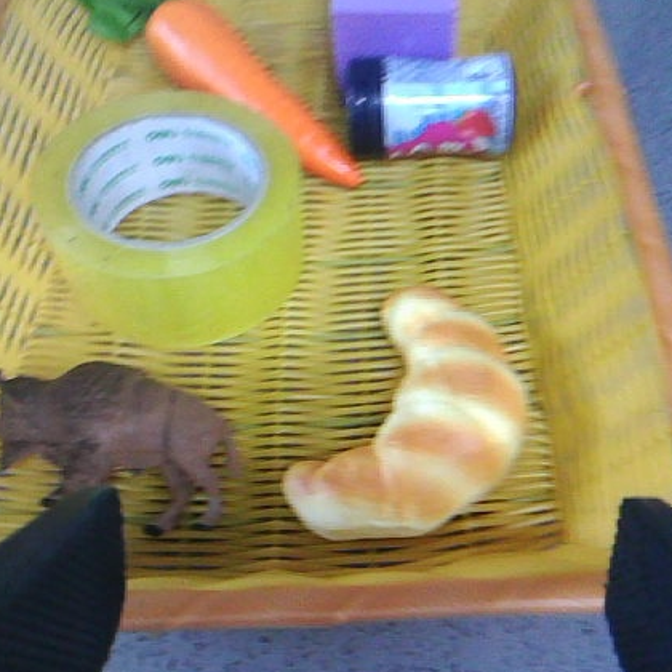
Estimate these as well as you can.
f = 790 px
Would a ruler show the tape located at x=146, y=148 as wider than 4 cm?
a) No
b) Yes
b)
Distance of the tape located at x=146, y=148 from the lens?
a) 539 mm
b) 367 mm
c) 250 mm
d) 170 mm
b)
